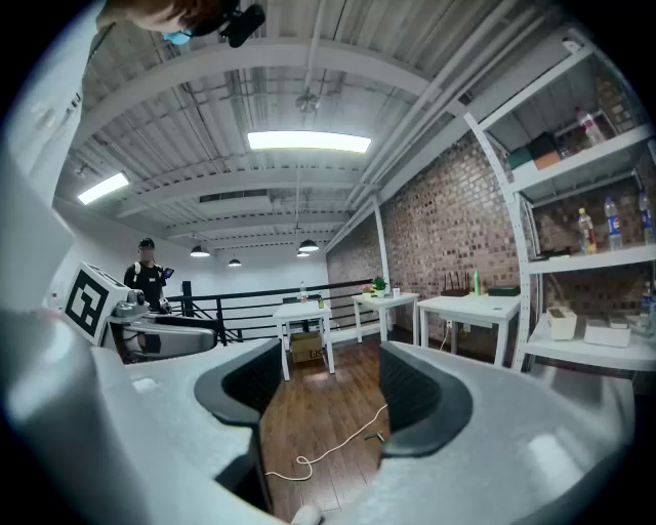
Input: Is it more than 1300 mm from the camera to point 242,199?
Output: yes
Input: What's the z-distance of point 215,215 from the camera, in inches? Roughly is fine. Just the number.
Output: 130
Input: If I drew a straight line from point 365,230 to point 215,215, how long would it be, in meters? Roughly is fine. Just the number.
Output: 3.73
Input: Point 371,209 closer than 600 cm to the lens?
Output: yes
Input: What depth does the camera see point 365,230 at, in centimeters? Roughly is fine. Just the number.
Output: 355
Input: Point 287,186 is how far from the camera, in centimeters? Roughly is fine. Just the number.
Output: 238
